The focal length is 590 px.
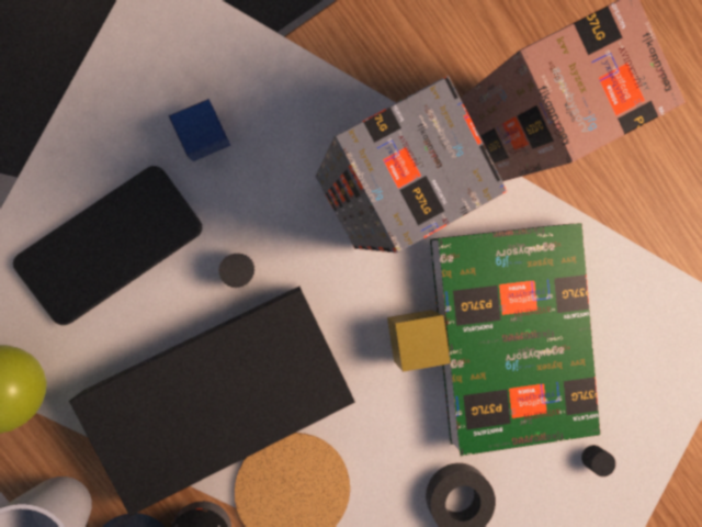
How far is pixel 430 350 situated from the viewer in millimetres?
492

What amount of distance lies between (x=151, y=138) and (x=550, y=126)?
32.7 centimetres

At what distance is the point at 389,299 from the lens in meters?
0.528

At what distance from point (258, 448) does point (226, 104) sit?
0.949 feet

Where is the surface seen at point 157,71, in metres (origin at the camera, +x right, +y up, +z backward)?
(-0.163, 0.162, -0.499)

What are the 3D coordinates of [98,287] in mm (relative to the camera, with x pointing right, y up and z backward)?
(-210, -20, -492)

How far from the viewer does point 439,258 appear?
51.0 cm

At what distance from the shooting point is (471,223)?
0.534 meters

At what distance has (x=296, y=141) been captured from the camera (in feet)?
1.685

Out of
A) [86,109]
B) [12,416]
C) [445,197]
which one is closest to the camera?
[445,197]

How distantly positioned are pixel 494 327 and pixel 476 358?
0.030m

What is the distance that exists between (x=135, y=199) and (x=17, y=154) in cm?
65.5

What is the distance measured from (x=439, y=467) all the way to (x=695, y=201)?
1.138 ft

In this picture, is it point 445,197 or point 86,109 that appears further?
point 86,109

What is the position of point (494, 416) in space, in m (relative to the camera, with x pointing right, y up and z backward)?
(0.124, -0.133, -0.511)

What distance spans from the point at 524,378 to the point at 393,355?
0.116m

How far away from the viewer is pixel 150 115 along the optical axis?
1.638 feet

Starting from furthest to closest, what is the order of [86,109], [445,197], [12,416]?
[86,109] → [12,416] → [445,197]

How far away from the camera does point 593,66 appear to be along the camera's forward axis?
33.3 centimetres

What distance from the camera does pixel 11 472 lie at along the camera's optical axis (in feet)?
1.632

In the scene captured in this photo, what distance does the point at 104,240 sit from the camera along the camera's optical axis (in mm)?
491

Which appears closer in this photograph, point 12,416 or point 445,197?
point 445,197

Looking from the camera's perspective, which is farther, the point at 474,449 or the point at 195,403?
the point at 474,449
